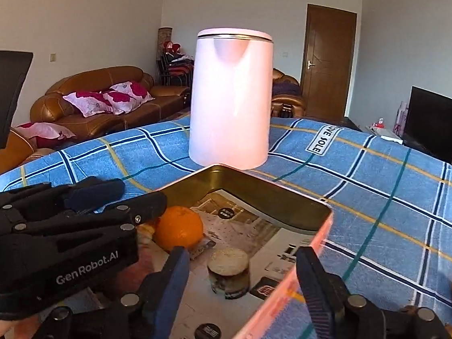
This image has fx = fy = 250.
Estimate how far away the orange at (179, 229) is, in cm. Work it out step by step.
Actual size ~ 4.4 cm
Edge pixels: (165, 251), (192, 210)
Size in pixels = sqrt((192 - 165)**2 + (251 - 210)**2) = 49 px
Distance from the camera = focal length * actual size / size in pixels = 250 * 4.4 / 49 = 22.4 cm
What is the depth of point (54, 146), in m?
1.097
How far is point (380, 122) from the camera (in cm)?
212.7
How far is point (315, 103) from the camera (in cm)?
407.7
